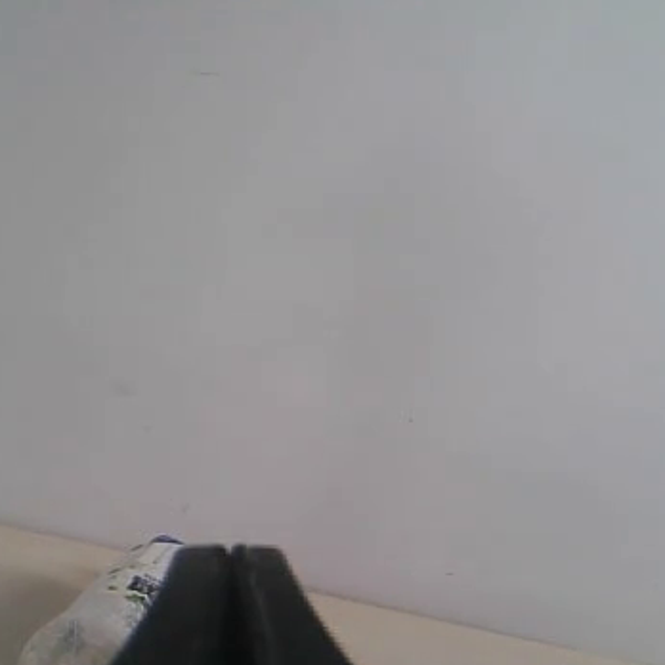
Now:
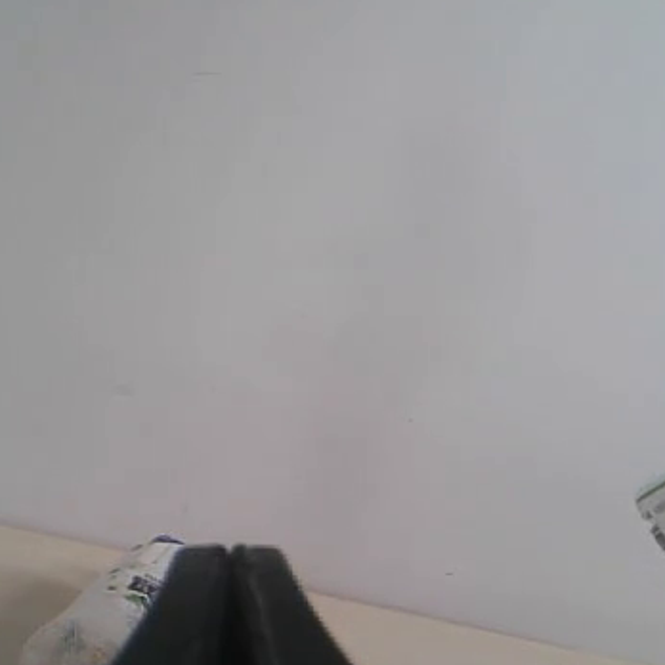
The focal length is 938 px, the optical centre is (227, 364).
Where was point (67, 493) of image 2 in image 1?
[67, 493]
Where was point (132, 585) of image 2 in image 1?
[132, 585]
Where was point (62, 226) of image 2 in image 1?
[61, 224]
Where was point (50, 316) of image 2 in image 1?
[49, 315]
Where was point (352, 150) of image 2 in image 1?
[352, 147]
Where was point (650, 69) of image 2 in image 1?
[651, 67]
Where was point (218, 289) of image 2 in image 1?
[218, 288]
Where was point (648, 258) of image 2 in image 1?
[650, 257]
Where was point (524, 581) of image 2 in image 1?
[525, 581]
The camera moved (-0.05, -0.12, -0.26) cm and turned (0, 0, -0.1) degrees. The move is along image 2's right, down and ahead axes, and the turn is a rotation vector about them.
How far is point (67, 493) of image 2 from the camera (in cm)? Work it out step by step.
Match in image 1: (67, 493)
Lens distortion: small
With the camera's turn undone = (67, 493) rotated by (0, 0, 0.1) degrees = (67, 493)
Disparity in x = 67 - 67 = 0 px, too small to triangulate
Depth ≈ 71.4 cm
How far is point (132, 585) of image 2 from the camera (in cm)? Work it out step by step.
Match in image 1: (132, 585)
Lens distortion: small
With the camera's turn undone = (132, 585) rotated by (0, 0, 0.1) degrees = (132, 585)
Disparity in x = 132 - 132 = 0 px, too small to triangulate
Depth ≈ 53.0 cm
